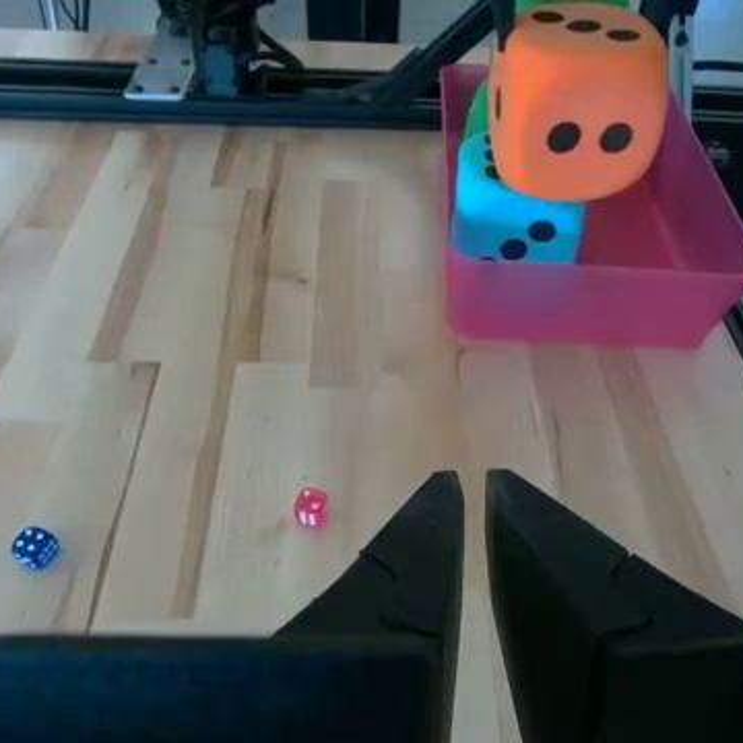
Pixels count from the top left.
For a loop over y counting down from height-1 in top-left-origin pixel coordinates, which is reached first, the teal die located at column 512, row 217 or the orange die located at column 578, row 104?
the teal die
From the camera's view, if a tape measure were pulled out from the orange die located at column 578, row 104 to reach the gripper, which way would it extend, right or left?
left
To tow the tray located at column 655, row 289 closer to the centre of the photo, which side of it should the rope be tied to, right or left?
left
